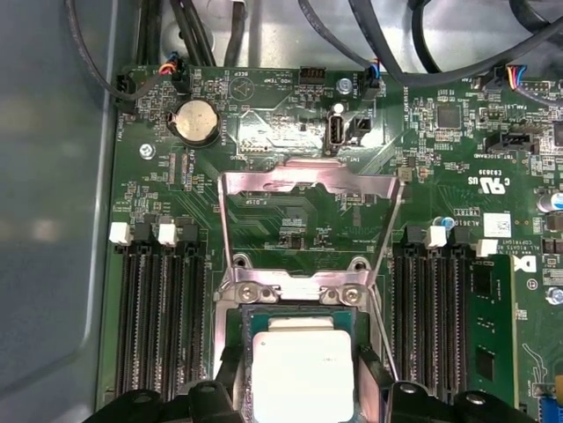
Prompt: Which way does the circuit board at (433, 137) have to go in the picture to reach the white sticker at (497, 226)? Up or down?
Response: Down

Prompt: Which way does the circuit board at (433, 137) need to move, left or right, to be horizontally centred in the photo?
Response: Left

